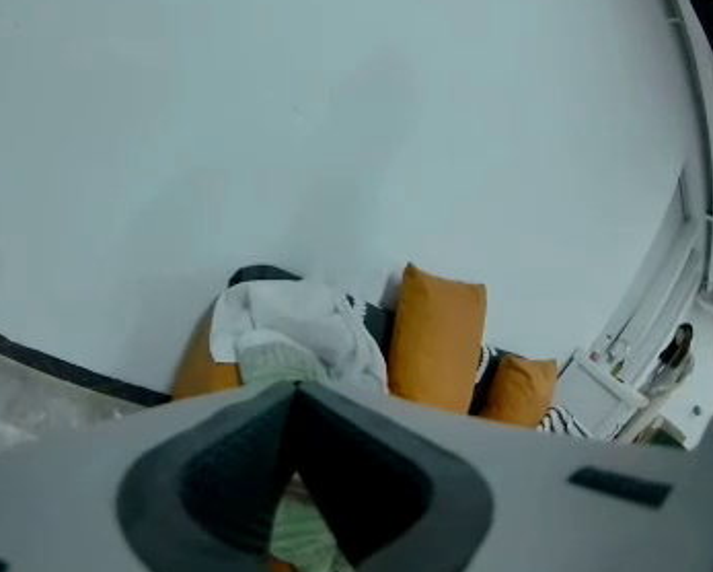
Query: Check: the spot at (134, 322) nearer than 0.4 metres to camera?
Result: no
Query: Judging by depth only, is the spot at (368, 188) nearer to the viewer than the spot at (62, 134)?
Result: no
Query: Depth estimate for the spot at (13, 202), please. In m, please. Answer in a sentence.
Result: Measured from the camera, the spot at (13, 202) is 0.42 metres away.
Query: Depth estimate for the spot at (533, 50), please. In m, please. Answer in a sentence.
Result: The distance from the camera to the spot at (533, 50) comes out to 0.74 metres.
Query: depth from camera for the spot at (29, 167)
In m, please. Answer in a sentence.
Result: By my estimate, the spot at (29, 167) is 0.40 metres from the camera.
